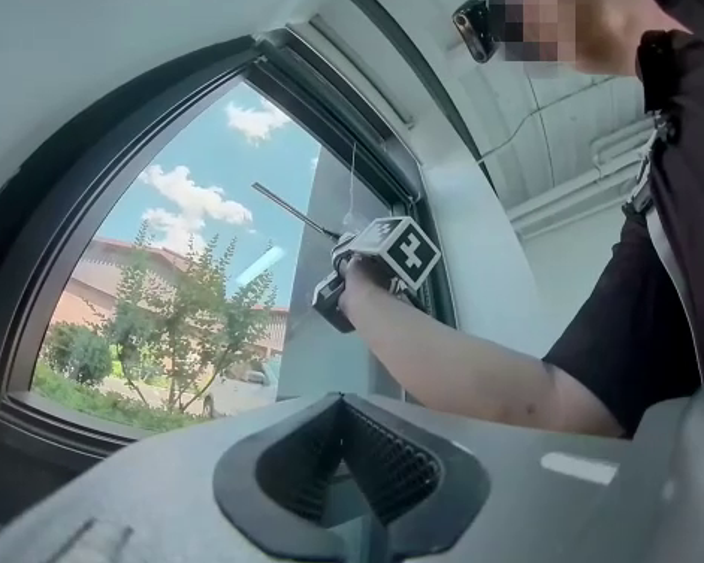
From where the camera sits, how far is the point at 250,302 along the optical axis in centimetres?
38.8

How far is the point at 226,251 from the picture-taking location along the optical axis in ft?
1.21

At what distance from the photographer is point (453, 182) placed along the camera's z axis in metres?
0.79

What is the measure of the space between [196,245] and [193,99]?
234mm

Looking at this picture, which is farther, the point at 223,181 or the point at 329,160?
the point at 329,160

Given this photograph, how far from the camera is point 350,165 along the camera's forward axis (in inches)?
27.15

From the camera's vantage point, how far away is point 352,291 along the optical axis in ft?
0.94

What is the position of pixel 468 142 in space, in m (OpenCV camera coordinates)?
(0.820, -0.966, 1.348)

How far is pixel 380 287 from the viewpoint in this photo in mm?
281

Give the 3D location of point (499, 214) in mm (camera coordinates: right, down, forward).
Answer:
(452, -205, 614)

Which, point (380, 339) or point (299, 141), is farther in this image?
point (299, 141)

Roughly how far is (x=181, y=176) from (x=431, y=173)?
2.947ft

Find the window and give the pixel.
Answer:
(177, 280)

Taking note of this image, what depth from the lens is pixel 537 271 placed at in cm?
177.5

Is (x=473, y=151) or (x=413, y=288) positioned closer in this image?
(x=413, y=288)

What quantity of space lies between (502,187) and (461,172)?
49.79 inches

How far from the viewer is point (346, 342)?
56.4 cm

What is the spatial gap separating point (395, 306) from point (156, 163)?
1.433ft
